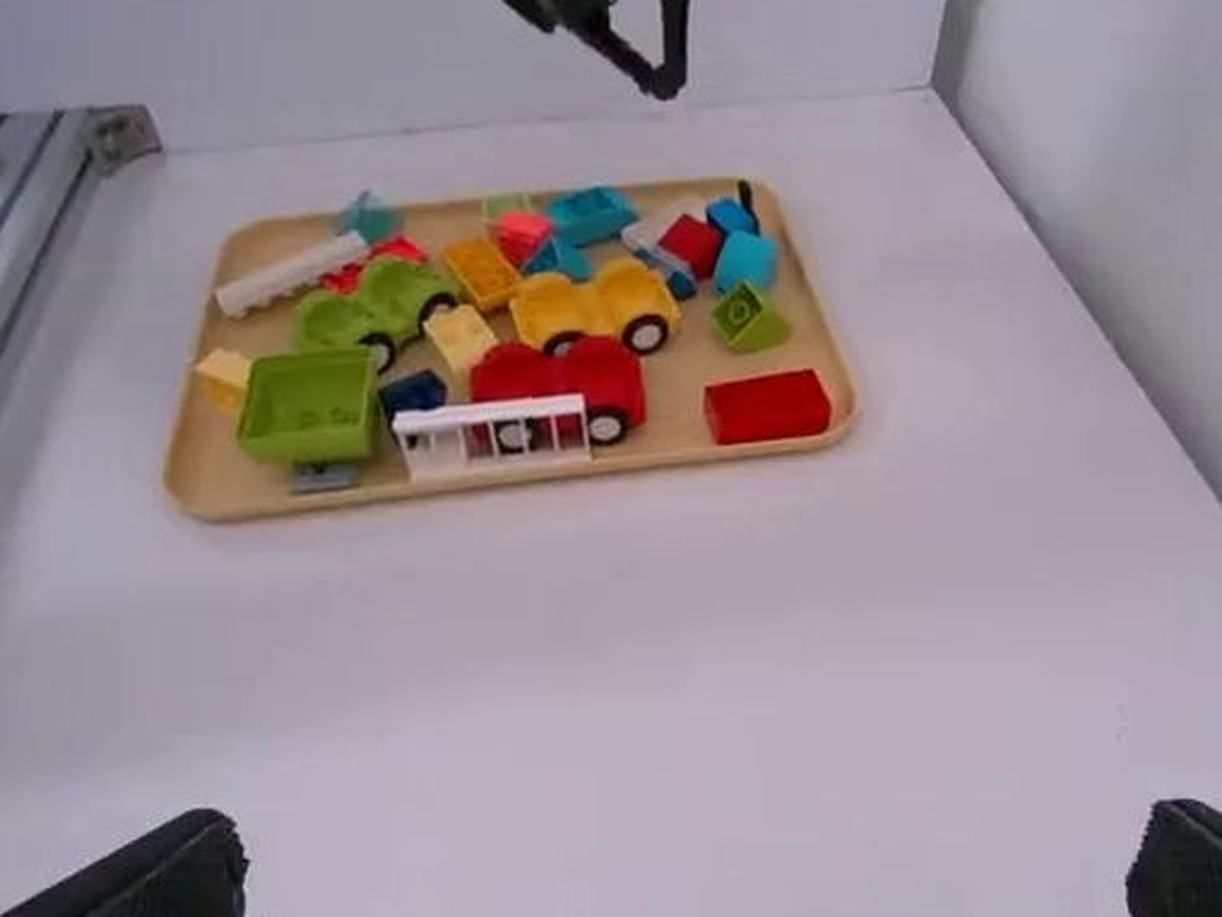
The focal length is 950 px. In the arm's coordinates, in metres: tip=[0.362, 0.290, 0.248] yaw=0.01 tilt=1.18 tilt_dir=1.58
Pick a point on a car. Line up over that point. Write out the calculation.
Car: at (597, 369)
Where the gripper would land: below the image
Offset right in the image ≈ -0.050 m
Offset up in the image ≈ 0.370 m
Image right, in the arm's axes = (cos(yaw), sin(yaw)) = (cos(0.01), sin(0.01)) = (1.000, 0.010)
Image up, in the arm's axes = (-sin(yaw), cos(yaw)) = (-0.010, 1.000)
Move = offset right × image right + offset up × image up = -0.050 × (1.000, 0.010) + 0.370 × (-0.010, 1.000) = (-0.054, 0.369) m
Goal = tip + move = (0.362, 0.290) + (-0.054, 0.369) = (0.308, 0.659) m
Length of the move = √((-0.054)² + 0.369²) = 0.373 m
Lined up before the move (within 0.02 m)? 0.373 ≥ 0.02, so no
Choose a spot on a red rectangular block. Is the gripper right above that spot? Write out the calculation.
Red rectangular block: at (785, 405)
Where the gripper would land: below the image
Offset right in the image ≈ 0.052 m
Offset up in the image ≈ 0.349 m
Image right, in the arm's axes = (cos(yaw), sin(yaw)) = (cos(0.01), sin(0.01)) = (1.000, 0.010)
Image up, in the arm's axes = (-sin(yaw), cos(yaw)) = (-0.010, 1.000)
Move = offset right × image right + offset up × image up = 0.052 × (1.000, 0.010) + 0.349 × (-0.010, 1.000) = (0.049, 0.350) m
Goal = tip + move = (0.362, 0.290) + (0.049, 0.350) = (0.411, 0.640) m
Length of the move = √(0.049² + 0.350²) = 0.353 m
Lined up (within 0.02 m)? 0.353 ≥ 0.02, so no
